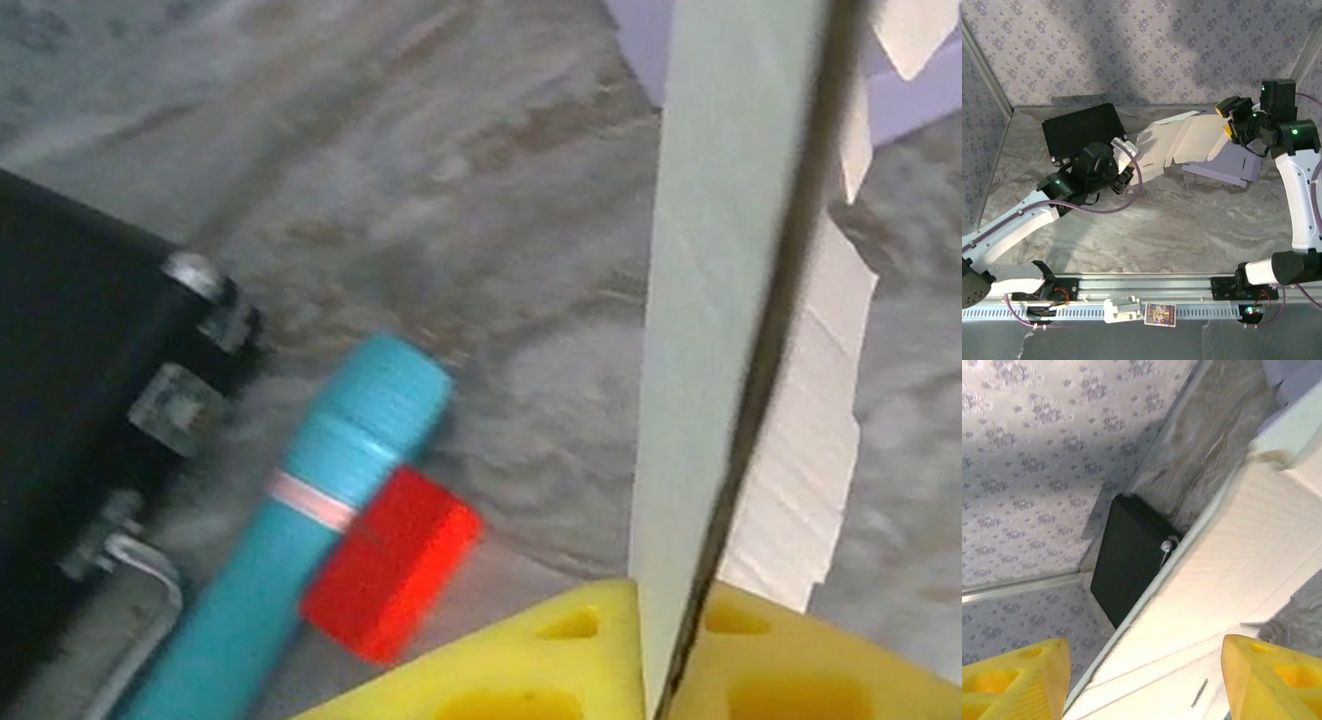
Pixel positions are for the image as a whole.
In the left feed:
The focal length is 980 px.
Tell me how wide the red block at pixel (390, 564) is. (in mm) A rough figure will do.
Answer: About 40 millimeters
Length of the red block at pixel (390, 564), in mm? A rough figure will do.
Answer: About 61 millimeters
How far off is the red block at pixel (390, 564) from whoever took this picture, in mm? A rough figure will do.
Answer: About 333 millimeters
